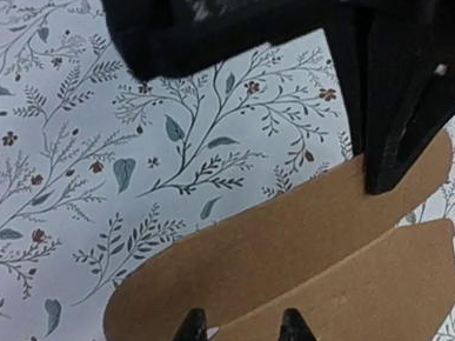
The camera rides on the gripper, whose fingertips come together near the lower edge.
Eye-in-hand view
Is the carton at [373, 285] less than 5 cm from where the fingers end?
Nope.

